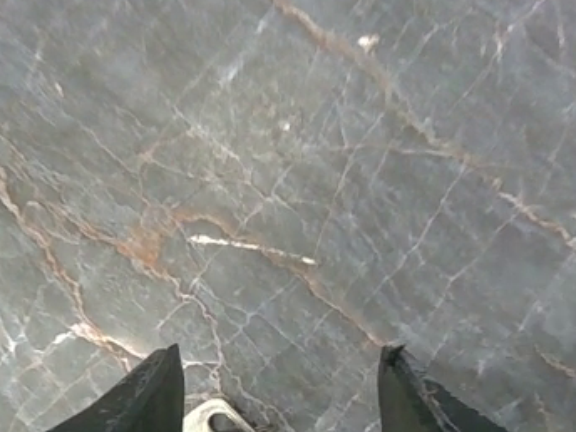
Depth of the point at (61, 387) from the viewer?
approx. 19.0 centimeters

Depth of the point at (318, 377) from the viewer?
approx. 18.0 centimeters

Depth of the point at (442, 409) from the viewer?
approx. 10.6 centimeters

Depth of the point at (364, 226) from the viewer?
approx. 18.1 centimeters

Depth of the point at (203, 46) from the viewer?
approx. 19.0 centimeters

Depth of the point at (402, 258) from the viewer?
approx. 17.9 centimeters

